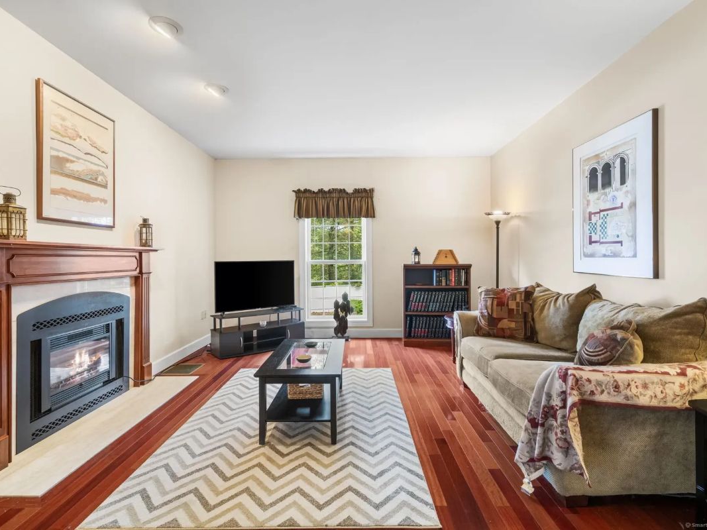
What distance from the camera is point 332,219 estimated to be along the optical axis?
5394 millimetres

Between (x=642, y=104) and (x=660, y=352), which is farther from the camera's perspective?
(x=642, y=104)

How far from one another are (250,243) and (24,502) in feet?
12.7

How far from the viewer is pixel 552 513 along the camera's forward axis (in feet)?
5.54

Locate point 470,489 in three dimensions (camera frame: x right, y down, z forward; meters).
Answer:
(0.62, 1.19, 1.86)

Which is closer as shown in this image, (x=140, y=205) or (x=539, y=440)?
(x=539, y=440)

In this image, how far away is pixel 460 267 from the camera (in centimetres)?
484

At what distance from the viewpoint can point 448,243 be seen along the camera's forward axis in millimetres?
5275

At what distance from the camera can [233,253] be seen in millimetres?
5334

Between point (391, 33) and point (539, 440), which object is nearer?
point (539, 440)

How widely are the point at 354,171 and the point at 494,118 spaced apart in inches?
83.5

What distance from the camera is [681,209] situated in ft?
7.11

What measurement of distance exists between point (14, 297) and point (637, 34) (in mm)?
4350

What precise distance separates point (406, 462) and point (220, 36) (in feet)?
9.76

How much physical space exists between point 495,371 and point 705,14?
7.94 ft

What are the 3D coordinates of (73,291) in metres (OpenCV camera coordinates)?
(-2.10, 0.20, 2.64)

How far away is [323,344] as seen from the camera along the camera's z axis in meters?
3.19

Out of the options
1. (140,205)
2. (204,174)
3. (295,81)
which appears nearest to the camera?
(295,81)

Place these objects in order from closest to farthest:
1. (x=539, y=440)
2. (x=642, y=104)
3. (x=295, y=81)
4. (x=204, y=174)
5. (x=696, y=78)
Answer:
(x=539, y=440) → (x=696, y=78) → (x=642, y=104) → (x=295, y=81) → (x=204, y=174)

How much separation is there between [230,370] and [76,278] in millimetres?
1803

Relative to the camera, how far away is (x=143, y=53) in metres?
2.56

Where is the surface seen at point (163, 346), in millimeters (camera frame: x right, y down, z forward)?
(-2108, 898, 3896)

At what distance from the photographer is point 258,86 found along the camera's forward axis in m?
3.05
